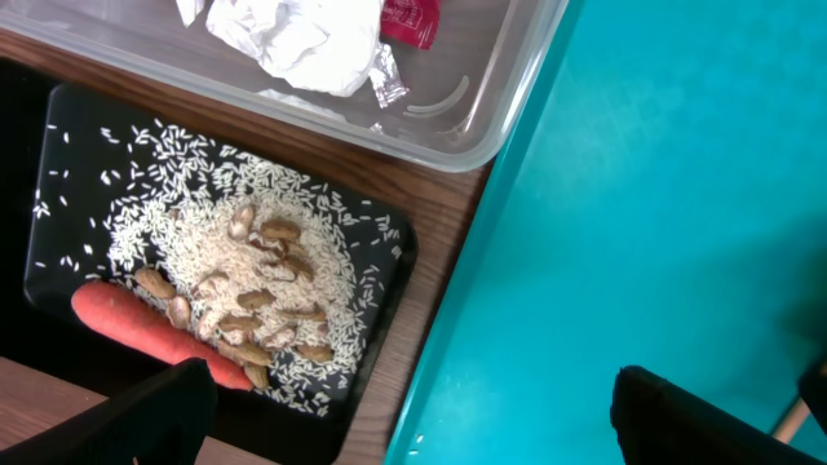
[request] Relative to my gripper, is the teal tray at (644, 257) on the left or the right? Reply in plain English.
[reply] Right.
[request] Does the end effector have to travel left to line up with the carrot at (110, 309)? Reply YES or NO.
[reply] YES
[request] Gripper-to-black tray at (291, 437) alignment offset, please. Reply in plain English.
[reply] Needs 8.7 cm to the left and 18.5 cm down to point at the black tray at (291, 437).
